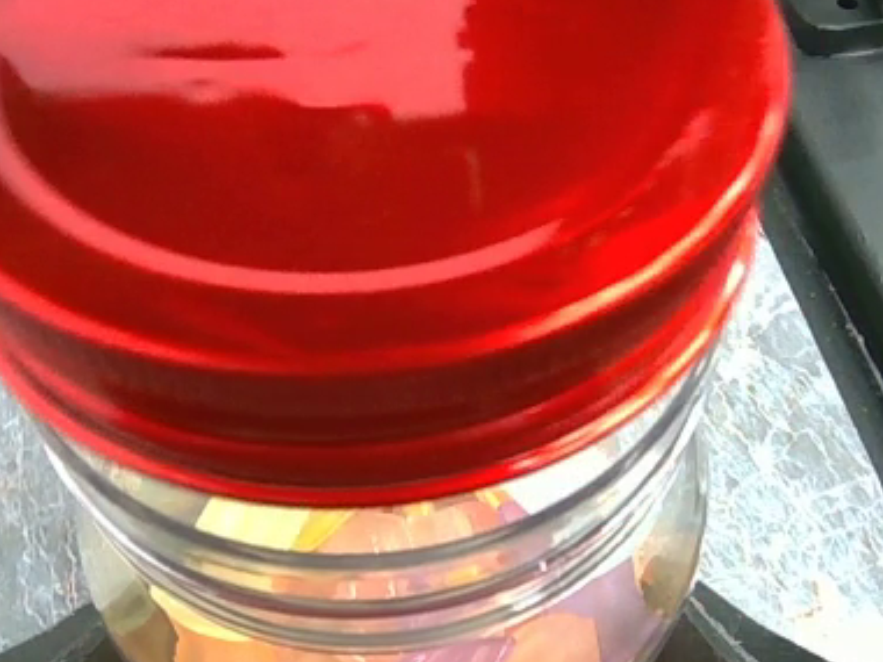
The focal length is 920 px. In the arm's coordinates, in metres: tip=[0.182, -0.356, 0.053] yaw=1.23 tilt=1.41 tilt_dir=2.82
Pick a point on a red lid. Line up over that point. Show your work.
Red lid: at (321, 203)
Going straight down, the gripper lands at: (415, 576)
Offset right in the picture: about 0.005 m (measured parallel to the ground, though from here the point appears left of the landing spot)
Offset up in the picture: about -0.017 m (measured parallel to the ground, though from here the point appears above the landing spot)
Picture right, in the arm's axes = (cos(yaw), sin(yaw)) = (cos(1.23), sin(1.23)) = (0.334, 0.942)
Picture up, in the arm's axes = (-sin(yaw), cos(yaw)) = (-0.942, 0.334)
Move = offset right * picture right + offset up * picture up = 0.005 * (0.334, 0.942) + (-0.017) * (-0.942, 0.334) = (0.018, -0.001) m
New position = tip + move = (0.182, -0.356) + (0.018, -0.001) = (0.200, -0.357) m
Length of the move = sqrt(0.018^2 + (-0.001)^2) = 0.018 m
Already lined up (within 0.02 m)? 0.018 < 0.02, so yes
